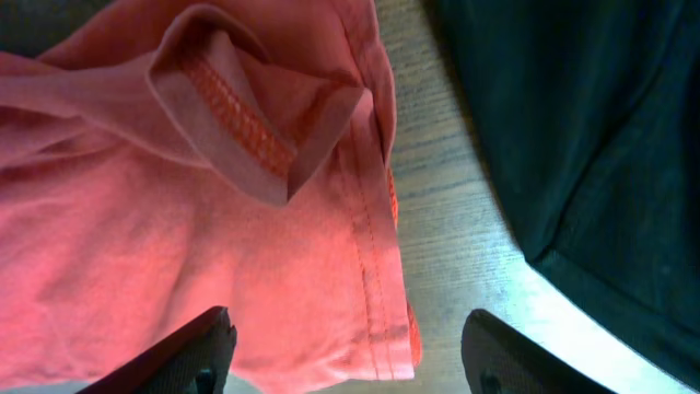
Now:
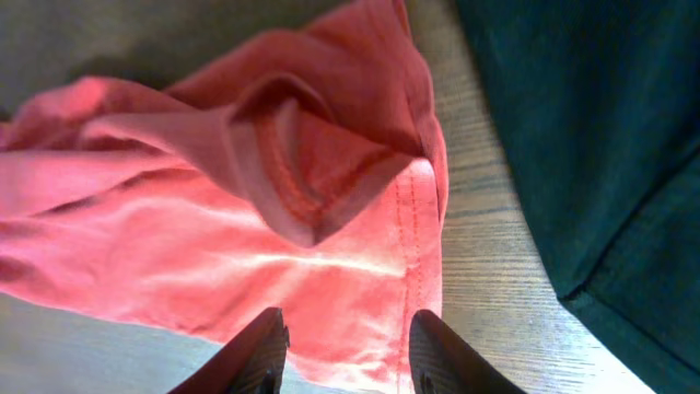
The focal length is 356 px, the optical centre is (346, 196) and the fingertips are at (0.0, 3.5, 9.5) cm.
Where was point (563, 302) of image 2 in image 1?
[533, 264]
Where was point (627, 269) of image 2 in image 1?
[583, 223]
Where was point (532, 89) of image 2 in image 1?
[505, 50]
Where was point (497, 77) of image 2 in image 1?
[468, 39]
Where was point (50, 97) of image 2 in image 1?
out of view
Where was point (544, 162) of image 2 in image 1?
[510, 126]
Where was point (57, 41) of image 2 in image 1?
out of view
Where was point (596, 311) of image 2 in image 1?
[562, 267]
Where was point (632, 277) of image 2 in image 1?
[588, 230]
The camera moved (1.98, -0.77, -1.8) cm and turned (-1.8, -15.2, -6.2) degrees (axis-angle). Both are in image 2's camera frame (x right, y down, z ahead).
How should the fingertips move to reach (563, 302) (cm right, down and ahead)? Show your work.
Match in image 1: (533, 264)
Lens distortion: small
With the camera's turn undone = (533, 264) rotated by (1.8, 15.2, 6.2) degrees = (664, 294)
Parallax in x = 664 - 563 = 101 px
Pixels from centre = 664 - 346 = 318 px
Depth = (focal length * move right - pixels from centre * move ahead) / parallax = (356 * 1.98 - 318 * (-1.8)) / 101 = (704.88 - (-572.4)) / 101 = 1277.28 / 101 = 12.6 cm
Right of the camera = (x - centre x) * depth / focal length = (563 - 346) * 12.6 / 356 = 7.7 cm
Down from the camera = (y - centre y) * depth / focal length = (302 - 196) * 12.6 / 356 = 3.8 cm
From the fingertips = (right, down, depth) - fingertips = (7.7, 3.8, 12.6) - (0.0, 3.5, 9.5) = (7.7, 0.3, 3.1) cm
Would closing now pinch that exact spot? no
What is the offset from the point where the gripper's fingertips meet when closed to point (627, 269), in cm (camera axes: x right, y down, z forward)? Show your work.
Match in image 1: (583, 223)
Lens distortion: small
With the camera's turn undone = (583, 223) rotated by (1.8, 15.2, 6.2) degrees = (746, 255)
Parallax in x = 746 - 627 = 119 px
Pixels from centre = 746 - 346 = 400 px
Depth = (focal length * move right - pixels from centre * move ahead) / parallax = (356 * 1.98 - 400 * (-1.8)) / 119 = (704.88 - (-720)) / 119 = 1424.88 / 119 = 12.0 cm
Right of the camera = (x - centre x) * depth / focal length = (627 - 346) * 12.0 / 356 = 9.5 cm
Down from the camera = (y - centre y) * depth / focal length = (269 - 196) * 12.0 / 356 = 2.5 cm
From the fingertips = (right, down, depth) - fingertips = (9.5, 2.5, 12.0) - (0.0, 3.5, 9.5) = (9.5, -1.0, 2.5) cm
Would closing now pinch that exact spot? no
